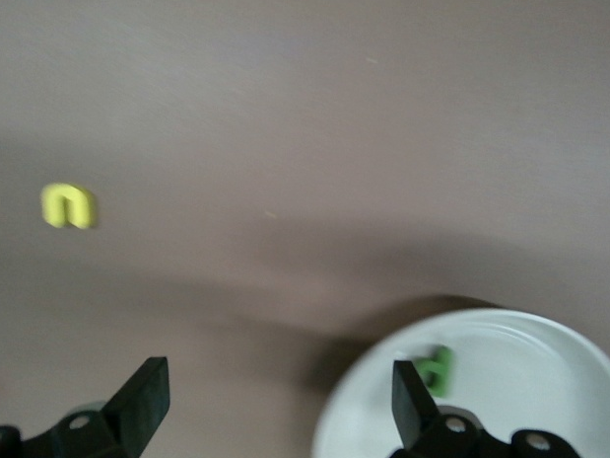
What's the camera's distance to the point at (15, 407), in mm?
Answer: Estimated at 253 millimetres.
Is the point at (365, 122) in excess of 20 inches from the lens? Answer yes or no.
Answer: No.
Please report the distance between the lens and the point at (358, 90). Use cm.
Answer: 22 centimetres, roughly.
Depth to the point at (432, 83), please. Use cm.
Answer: Its depth is about 22 centimetres.
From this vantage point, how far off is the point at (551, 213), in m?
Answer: Depth: 0.23 metres.
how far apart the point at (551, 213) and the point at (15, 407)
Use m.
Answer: Looks like 0.37 metres.
